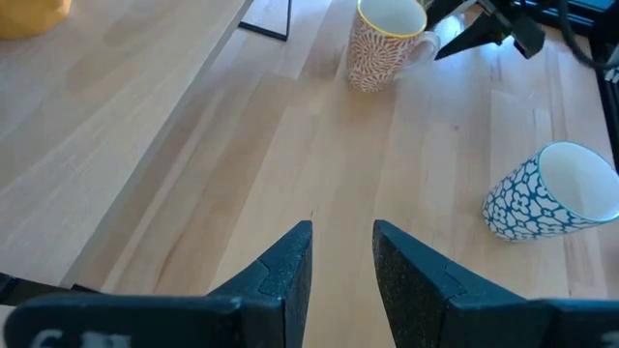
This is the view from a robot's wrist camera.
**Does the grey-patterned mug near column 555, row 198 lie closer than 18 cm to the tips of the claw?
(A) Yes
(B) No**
B

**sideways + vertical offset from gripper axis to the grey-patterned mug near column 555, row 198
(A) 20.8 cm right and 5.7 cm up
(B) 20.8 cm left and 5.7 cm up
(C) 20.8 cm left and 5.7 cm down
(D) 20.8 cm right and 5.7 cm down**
D

